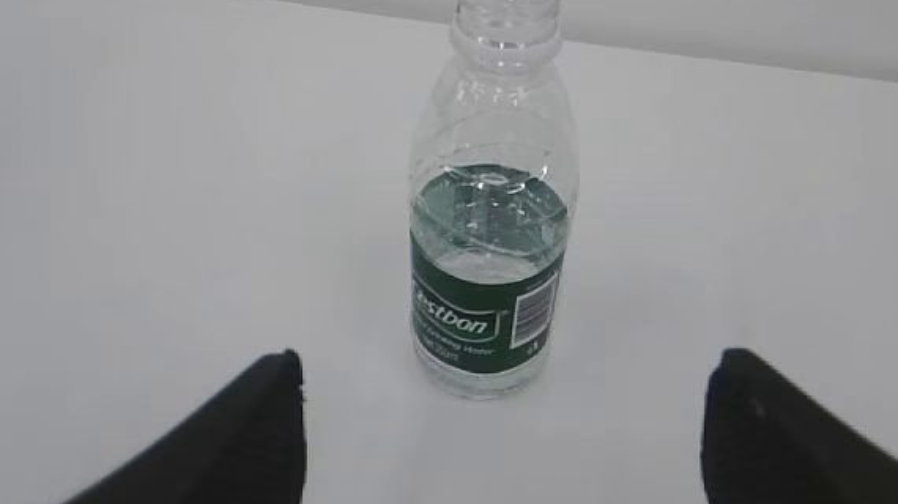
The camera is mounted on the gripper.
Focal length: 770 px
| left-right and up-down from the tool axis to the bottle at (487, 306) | Left 0.2 cm; down 6.7 cm. |
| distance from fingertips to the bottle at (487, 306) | 14.8 cm. |
